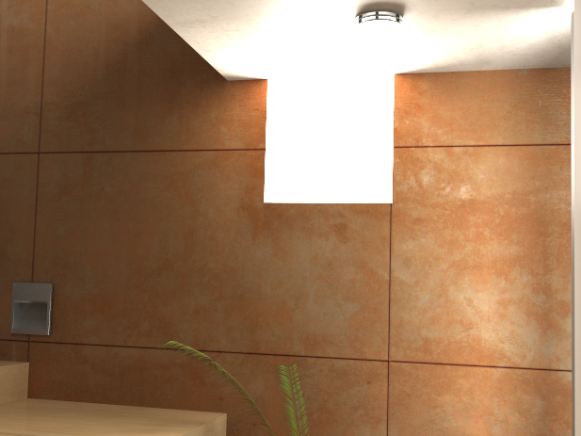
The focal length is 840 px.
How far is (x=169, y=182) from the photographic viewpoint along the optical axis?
4086 millimetres

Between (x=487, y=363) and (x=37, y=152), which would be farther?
(x=37, y=152)

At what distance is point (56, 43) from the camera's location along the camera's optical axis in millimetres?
4284

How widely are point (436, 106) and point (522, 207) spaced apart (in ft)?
1.93

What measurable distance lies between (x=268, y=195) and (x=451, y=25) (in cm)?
128

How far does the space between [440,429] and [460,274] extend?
0.69 m

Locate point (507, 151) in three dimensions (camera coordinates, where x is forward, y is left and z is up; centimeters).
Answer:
(379, -95, 30)

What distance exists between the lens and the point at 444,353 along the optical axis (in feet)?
12.3

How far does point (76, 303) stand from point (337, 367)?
4.40ft

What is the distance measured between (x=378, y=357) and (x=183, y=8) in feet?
5.84

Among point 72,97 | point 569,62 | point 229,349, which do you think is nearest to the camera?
point 569,62

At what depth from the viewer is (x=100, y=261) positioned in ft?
13.5

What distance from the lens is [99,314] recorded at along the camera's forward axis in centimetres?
409

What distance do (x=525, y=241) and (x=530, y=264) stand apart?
0.10 m

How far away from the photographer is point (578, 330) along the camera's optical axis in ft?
6.78

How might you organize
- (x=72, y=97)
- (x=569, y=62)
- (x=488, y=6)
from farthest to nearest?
(x=72, y=97) > (x=569, y=62) > (x=488, y=6)

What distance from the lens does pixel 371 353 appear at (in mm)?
3819

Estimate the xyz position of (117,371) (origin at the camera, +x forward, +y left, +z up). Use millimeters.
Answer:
(4050, 852, -756)

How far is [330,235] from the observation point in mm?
3905

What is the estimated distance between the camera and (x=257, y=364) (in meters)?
3.92

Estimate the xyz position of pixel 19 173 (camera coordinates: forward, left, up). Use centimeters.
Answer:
(426, 141, 23)

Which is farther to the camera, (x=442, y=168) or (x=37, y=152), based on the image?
(x=37, y=152)

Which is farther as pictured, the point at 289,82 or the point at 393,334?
the point at 289,82
